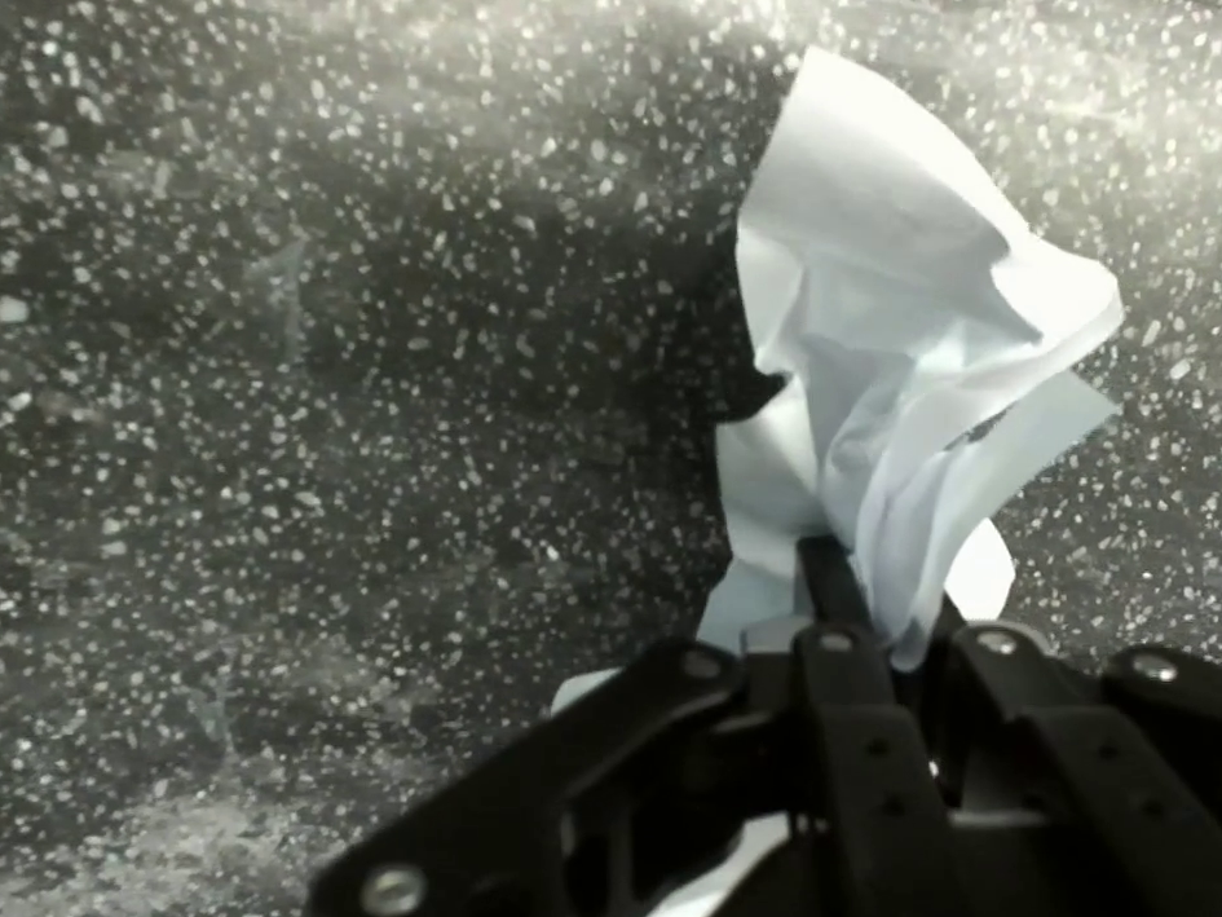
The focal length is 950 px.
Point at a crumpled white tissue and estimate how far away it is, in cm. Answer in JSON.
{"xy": [904, 298], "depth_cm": 14.9}
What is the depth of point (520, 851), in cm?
8.8
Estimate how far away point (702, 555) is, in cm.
18.9
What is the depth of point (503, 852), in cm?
8.8
